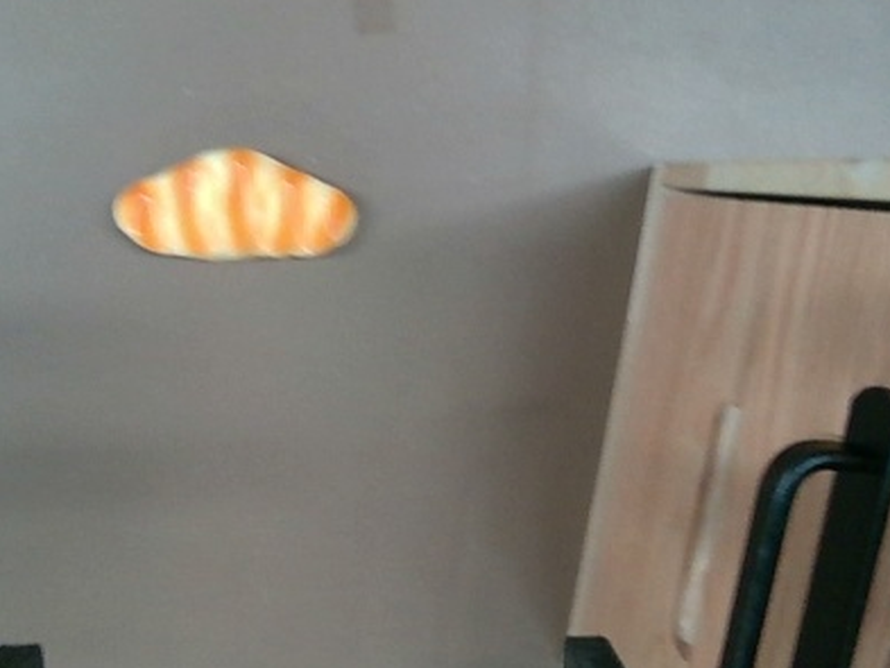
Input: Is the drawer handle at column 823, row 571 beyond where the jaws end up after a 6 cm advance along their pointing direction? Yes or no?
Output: yes
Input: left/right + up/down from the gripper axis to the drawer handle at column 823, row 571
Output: right 17.2 cm, down 5.4 cm
